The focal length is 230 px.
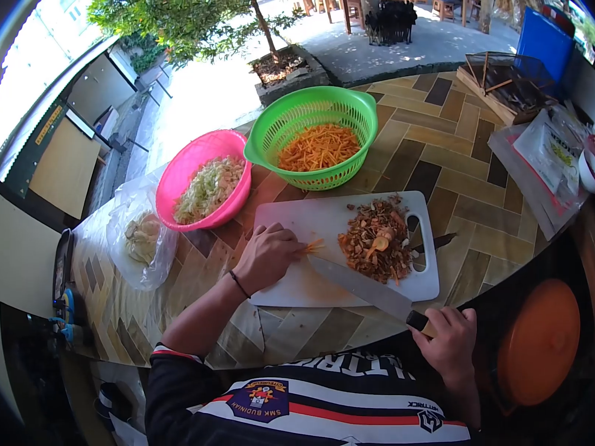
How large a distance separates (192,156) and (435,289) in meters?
0.60

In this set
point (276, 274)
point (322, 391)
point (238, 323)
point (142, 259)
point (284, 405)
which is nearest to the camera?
point (284, 405)

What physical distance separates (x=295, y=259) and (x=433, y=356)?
0.27 m

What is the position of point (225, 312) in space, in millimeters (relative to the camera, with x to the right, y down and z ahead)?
(-111, 138, 320)

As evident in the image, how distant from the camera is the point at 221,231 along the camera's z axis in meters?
0.48

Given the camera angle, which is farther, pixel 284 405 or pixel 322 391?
pixel 322 391

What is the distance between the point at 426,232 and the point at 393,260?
0.08 m

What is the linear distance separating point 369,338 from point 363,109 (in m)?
0.40

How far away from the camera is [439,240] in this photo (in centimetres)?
35.1

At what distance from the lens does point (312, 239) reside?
1.337 feet

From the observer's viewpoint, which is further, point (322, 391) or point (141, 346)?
point (141, 346)

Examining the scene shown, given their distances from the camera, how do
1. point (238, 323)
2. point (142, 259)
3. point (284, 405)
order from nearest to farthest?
point (284, 405)
point (238, 323)
point (142, 259)

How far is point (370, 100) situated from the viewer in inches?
13.86

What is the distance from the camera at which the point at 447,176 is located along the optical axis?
0.39 m

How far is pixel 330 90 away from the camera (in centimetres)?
38.9

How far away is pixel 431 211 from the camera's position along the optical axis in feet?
1.22

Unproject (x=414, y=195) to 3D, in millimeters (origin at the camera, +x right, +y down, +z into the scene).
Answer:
(218, -51, 385)

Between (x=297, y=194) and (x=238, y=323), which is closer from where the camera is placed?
(x=238, y=323)

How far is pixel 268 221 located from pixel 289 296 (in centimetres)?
15.2

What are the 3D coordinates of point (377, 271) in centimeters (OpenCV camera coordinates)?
(12.8, 7.9, 35.0)

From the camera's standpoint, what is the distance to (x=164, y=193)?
18.72 inches

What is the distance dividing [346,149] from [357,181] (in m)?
0.07

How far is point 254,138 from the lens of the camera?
389 millimetres
